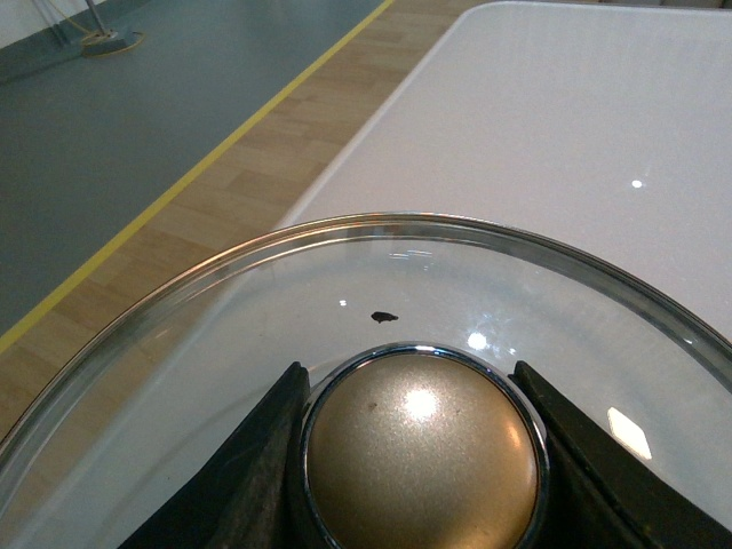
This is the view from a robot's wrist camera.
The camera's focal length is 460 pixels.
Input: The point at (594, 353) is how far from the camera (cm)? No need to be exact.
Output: 17 cm
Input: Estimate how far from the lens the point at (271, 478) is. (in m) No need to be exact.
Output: 0.07 m
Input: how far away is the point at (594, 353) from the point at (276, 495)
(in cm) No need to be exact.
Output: 14 cm
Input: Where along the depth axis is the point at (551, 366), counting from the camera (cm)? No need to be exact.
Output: 17 cm
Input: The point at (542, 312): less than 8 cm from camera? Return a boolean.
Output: false
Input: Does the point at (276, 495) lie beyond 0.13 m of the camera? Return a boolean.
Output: false
